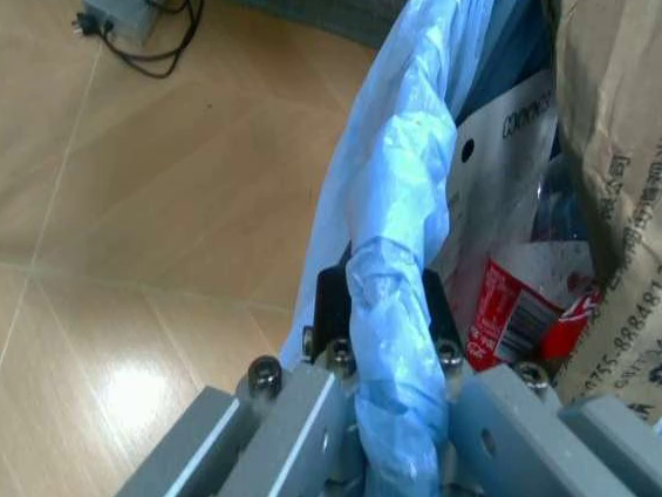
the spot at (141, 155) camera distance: 34.1 inches
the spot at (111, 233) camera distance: 31.5 inches
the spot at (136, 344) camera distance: 29.4 inches
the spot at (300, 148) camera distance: 37.3 inches
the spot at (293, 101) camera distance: 38.7 inches
